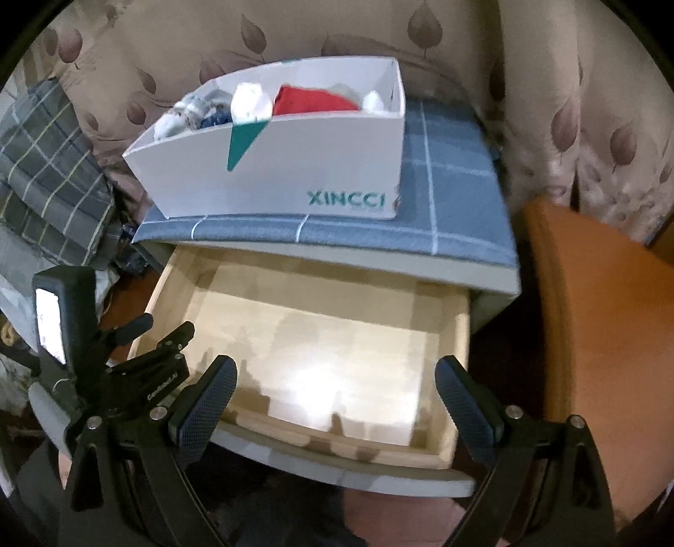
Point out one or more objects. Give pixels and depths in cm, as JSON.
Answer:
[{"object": "underwear", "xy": [316, 100], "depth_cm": 19.8}, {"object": "white box", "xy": [294, 177], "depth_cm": 21.7}]

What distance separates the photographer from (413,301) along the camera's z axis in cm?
35.4

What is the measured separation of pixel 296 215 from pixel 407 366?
22.8 cm

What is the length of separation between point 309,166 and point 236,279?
25.9 centimetres

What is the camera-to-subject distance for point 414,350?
0.32m

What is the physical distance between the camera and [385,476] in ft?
0.54

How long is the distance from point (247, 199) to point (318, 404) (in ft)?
0.84

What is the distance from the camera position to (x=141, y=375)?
15.3 centimetres

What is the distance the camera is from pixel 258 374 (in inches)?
12.86

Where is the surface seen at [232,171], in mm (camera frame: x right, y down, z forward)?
(-95, -102, 216)

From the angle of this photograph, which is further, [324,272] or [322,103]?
[324,272]

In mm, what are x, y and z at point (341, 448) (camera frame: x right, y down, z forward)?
(7, 160, 212)

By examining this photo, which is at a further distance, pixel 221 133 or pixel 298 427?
pixel 298 427

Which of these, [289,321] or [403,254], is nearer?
[403,254]

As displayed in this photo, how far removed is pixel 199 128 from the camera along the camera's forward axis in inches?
9.61

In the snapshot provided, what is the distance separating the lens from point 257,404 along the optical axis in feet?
1.01

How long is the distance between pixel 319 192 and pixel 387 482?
0.26 m

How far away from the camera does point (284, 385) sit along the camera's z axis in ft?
1.04
